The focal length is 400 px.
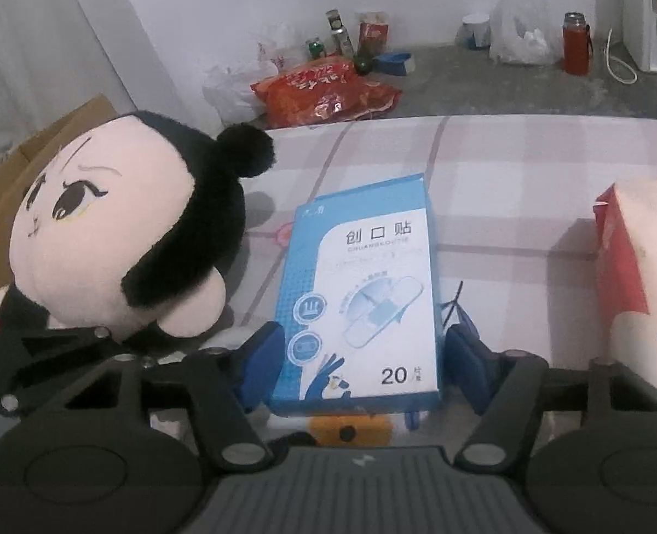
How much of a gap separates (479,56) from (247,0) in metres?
0.992

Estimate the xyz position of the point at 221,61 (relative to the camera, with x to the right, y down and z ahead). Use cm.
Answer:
(-42.4, -77.4, 139.5)

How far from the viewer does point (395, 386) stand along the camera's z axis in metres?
0.149

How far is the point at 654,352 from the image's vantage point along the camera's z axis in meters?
0.094

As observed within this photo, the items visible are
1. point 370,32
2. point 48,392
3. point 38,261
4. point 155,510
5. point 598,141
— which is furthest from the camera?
point 370,32

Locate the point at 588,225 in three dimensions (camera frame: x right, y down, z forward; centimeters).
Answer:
(13.2, -2.0, 17.9)

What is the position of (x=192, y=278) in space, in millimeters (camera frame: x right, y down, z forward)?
(-60, 6, 177)

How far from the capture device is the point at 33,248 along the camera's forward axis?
0.534 ft

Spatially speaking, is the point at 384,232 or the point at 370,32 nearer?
the point at 384,232

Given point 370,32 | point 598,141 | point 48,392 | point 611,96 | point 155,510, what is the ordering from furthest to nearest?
1. point 370,32
2. point 611,96
3. point 598,141
4. point 48,392
5. point 155,510

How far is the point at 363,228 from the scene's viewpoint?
20.1 centimetres

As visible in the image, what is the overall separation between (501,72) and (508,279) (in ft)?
3.862

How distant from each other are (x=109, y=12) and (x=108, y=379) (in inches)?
58.39

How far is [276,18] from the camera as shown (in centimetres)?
147.7

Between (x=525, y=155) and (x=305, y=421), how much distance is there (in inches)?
7.51

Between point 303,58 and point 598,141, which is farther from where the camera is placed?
point 303,58

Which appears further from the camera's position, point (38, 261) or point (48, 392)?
point (38, 261)

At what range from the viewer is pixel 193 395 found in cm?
7.9

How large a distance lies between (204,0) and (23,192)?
1416mm

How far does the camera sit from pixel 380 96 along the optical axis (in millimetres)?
1094

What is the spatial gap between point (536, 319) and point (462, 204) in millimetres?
80

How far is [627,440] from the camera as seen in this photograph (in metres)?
0.050

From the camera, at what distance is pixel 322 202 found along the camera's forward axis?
22.3 cm
